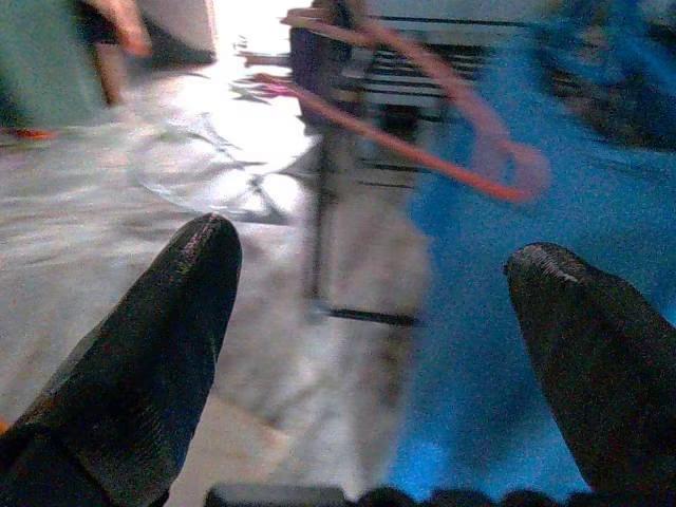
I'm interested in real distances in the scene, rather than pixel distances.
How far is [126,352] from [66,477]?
0.017 m

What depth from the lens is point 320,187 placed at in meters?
0.881

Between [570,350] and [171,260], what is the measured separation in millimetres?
75

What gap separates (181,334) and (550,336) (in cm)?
6.9

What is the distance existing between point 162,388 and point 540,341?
7.3 centimetres

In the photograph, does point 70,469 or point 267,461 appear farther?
point 267,461

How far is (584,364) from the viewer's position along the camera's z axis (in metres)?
0.075

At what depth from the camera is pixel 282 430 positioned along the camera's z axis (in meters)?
0.835

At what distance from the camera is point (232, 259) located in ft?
0.309

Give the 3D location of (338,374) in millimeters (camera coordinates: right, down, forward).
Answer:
(0, 267, 914)

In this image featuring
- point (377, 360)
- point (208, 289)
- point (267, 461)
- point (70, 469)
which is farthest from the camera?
point (377, 360)

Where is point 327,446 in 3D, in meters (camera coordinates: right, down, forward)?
(-0.020, 0.374, 0.812)

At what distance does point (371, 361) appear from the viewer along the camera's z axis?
3.066ft

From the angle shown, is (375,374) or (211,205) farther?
(211,205)

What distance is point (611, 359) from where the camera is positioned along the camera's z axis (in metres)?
0.068

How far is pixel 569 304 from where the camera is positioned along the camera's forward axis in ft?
0.255

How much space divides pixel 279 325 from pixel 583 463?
96.6 cm

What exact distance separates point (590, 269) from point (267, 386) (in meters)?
0.888

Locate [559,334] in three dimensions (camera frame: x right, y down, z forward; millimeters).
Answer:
(42, 16, 81)

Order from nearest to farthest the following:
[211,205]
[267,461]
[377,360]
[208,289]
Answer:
[208,289] → [267,461] → [377,360] → [211,205]

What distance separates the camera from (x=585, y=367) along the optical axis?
0.245 feet

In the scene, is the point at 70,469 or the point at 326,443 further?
the point at 326,443

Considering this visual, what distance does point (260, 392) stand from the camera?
2.921 ft
